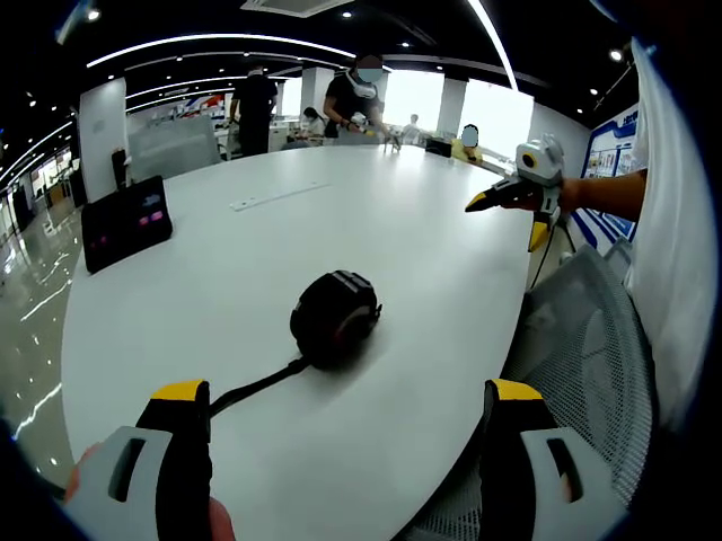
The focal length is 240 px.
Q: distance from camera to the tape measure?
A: Around 19.3 centimetres.
